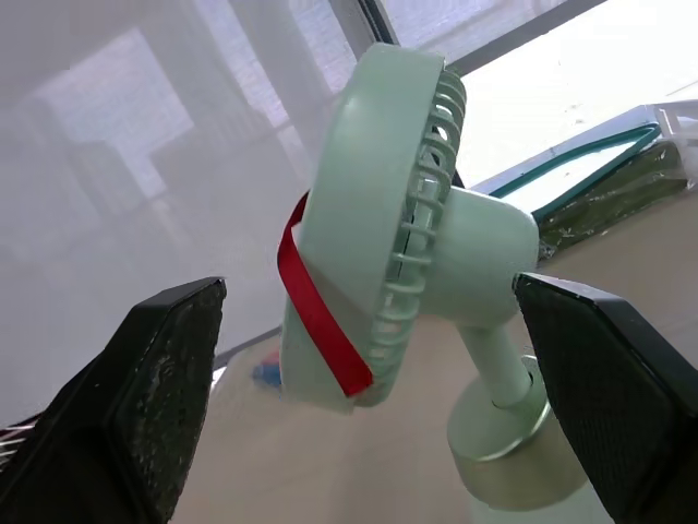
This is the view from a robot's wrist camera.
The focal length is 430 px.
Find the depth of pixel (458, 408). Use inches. approximately 7.6 in
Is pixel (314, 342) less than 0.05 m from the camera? no
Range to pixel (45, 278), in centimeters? approximately 79.4 cm
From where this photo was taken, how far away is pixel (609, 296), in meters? approximately 0.076 m
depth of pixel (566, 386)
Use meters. approximately 0.081 m
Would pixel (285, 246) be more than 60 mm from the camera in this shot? yes
